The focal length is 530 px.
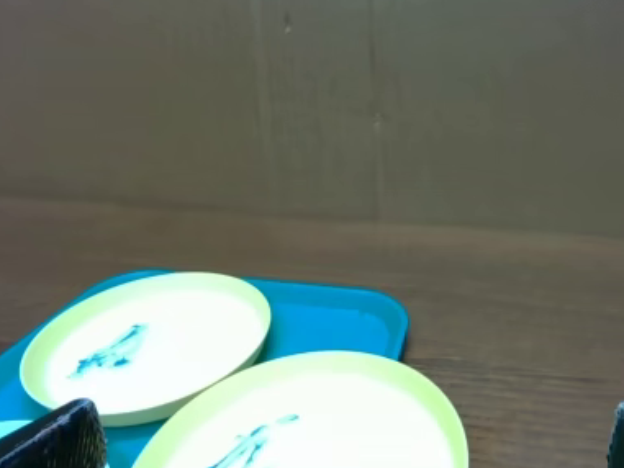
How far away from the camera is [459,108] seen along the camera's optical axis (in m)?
0.56

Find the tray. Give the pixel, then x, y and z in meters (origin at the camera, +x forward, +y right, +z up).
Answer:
[359, 311], at (0.459, 0.042, -0.067)

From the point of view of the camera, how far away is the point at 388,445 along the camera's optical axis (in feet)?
1.02

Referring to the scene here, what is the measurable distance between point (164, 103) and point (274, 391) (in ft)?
1.53

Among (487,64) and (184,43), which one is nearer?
(487,64)

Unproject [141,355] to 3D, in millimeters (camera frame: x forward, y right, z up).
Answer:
(426, -132, -95)

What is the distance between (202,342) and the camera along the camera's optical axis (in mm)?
433

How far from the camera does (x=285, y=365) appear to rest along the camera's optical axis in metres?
0.36

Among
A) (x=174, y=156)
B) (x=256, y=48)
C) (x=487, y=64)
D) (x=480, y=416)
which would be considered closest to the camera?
(x=480, y=416)

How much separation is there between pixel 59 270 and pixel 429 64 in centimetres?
45.6

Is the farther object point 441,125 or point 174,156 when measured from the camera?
point 174,156

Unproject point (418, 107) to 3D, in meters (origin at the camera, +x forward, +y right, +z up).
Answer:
(0.578, 0.118, 0.140)

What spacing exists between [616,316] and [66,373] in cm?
43.9

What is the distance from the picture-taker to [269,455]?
0.32 meters

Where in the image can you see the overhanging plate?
[302,450]

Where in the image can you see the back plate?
[146,344]

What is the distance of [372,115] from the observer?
0.60 m

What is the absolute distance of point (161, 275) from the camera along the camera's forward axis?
52.4cm

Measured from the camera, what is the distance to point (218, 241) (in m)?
0.63

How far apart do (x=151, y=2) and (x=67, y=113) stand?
217mm
